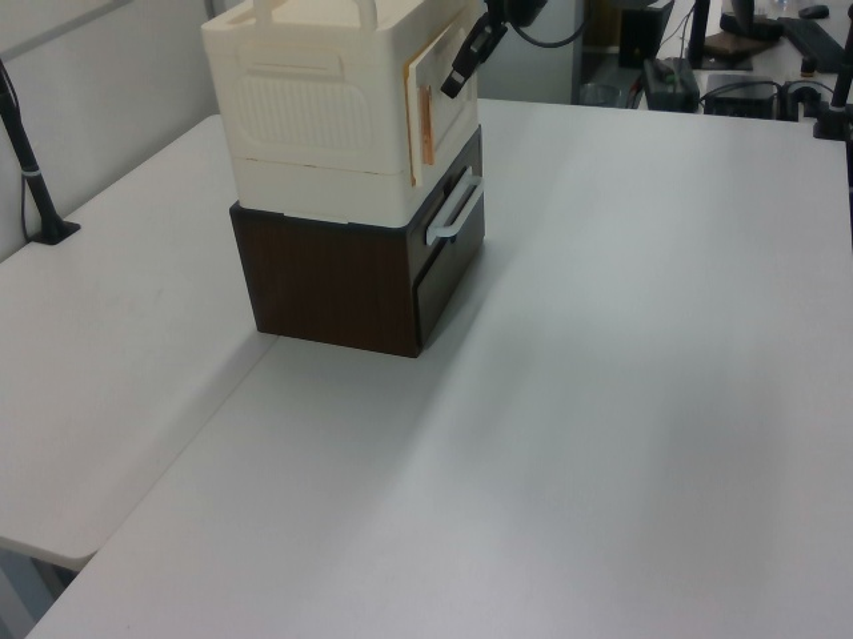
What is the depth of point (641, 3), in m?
0.805
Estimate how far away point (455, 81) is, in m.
1.020
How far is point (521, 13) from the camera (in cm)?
93.2
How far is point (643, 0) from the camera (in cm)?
80.1
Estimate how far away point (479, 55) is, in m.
0.944
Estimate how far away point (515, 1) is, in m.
0.922
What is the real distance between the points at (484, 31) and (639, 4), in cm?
20.2
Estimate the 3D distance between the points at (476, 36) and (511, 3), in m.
0.057
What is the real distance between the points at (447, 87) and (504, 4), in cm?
13.6
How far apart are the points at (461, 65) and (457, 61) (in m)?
0.011
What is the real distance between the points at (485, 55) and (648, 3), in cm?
23.4
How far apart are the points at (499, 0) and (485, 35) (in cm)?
4.1
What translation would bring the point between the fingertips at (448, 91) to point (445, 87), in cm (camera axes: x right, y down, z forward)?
-0.4, -0.1, -1.6
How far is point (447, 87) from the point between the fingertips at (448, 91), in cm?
1.7
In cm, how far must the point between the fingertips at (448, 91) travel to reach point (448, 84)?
2.0
